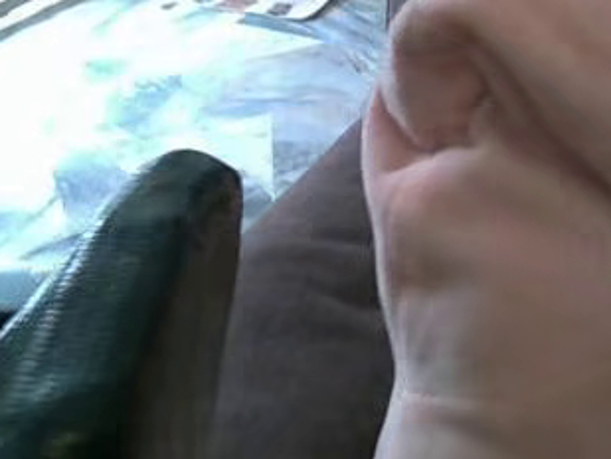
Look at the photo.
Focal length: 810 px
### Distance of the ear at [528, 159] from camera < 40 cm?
Yes.

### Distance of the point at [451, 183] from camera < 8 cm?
No.

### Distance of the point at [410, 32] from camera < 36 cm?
Yes.

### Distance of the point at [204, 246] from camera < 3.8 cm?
No.

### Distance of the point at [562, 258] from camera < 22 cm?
Yes.

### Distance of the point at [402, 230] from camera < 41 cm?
Yes.

